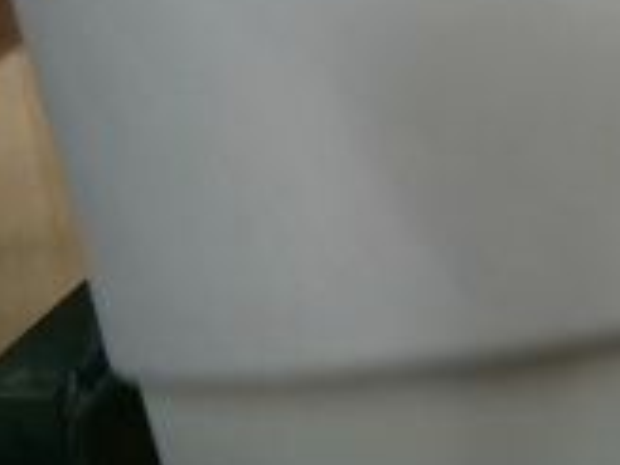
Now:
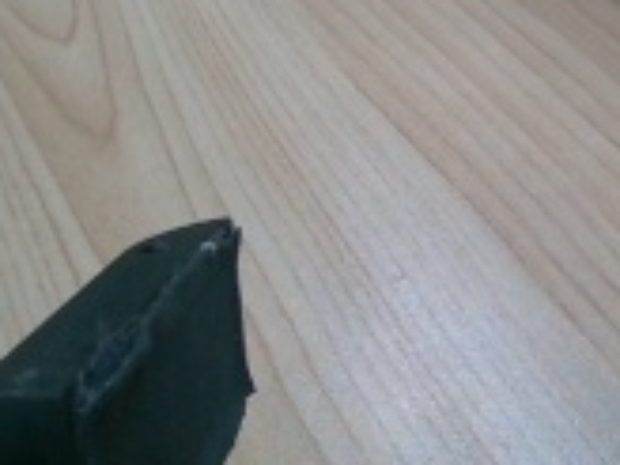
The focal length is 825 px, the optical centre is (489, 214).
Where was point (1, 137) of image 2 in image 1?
hidden
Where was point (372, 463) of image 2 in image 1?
out of view
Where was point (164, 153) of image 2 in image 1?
hidden
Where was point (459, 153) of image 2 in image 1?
hidden
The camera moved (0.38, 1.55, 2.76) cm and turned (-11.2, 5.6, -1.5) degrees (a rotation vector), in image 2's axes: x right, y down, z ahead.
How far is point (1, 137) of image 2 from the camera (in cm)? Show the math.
Match in image 1: hidden, so can't triangulate
Depth ≈ 17.4 cm
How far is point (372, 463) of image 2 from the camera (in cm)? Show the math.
Match in image 1: out of view, so can't triangulate
Depth ≈ 12.8 cm
